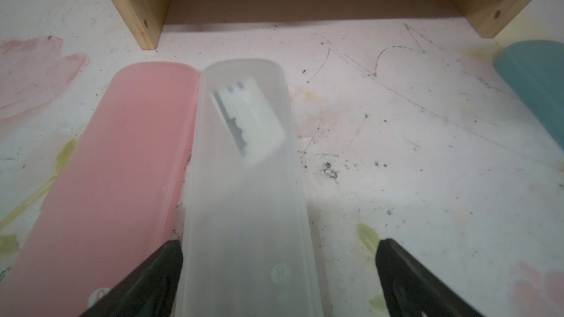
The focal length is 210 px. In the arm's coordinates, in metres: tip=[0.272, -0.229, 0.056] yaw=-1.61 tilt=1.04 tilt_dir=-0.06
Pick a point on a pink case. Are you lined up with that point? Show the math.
Pink case: at (105, 221)
Going straight down, the gripper lands at: (277, 258)
Offset right in the picture: about -0.104 m
Offset up in the picture: about 0.017 m
Picture right, in the arm's axes = (cos(yaw), sin(yaw)) = (cos(-1.61), sin(-1.61)) = (-0.039, -0.999)
Picture up, in the arm's axes = (-sin(yaw), cos(yaw)) = (0.999, -0.039)
Move = offset right * picture right + offset up * picture up = -0.104 * (-0.039, -0.999) + 0.017 * (0.999, -0.039) = (0.021, 0.103) m
New position = tip + move = (0.272, -0.229) + (0.021, 0.103) = (0.293, -0.126) m
Distance to move = sqrt(0.021^2 + 0.103^2) = 0.105 m
Lined up (within 0.02 m)? 0.105 >= 0.02, so no
